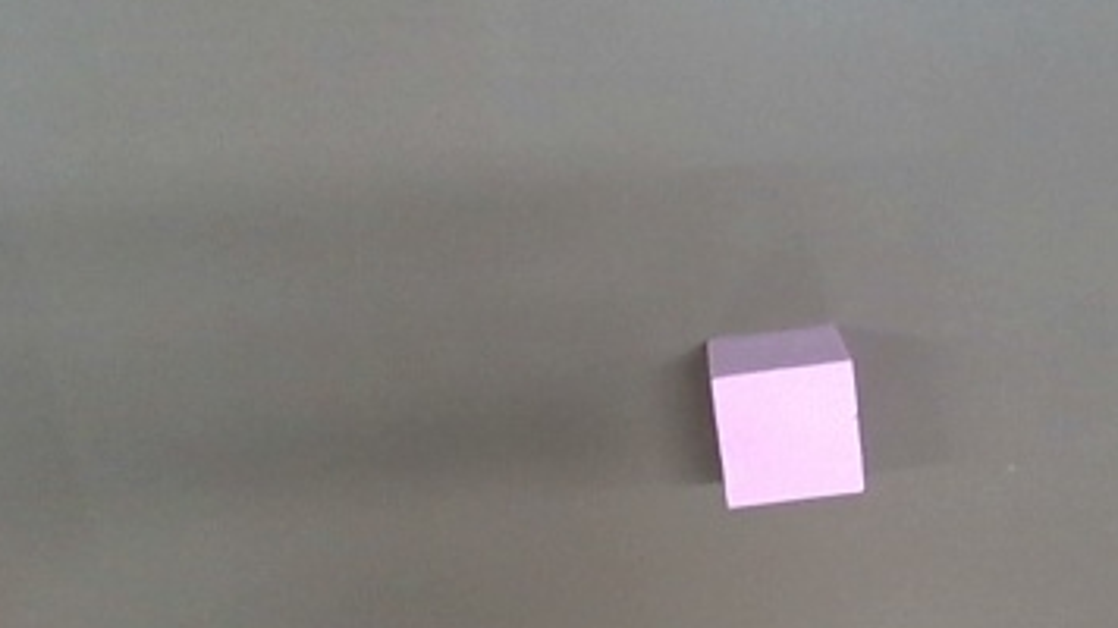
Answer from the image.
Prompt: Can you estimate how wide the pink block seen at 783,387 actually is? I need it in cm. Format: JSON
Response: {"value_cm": 6.0}

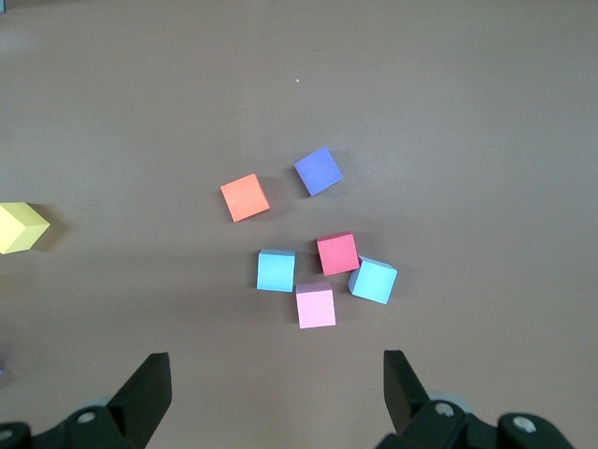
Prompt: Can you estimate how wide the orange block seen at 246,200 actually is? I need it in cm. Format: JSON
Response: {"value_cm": 5.9}

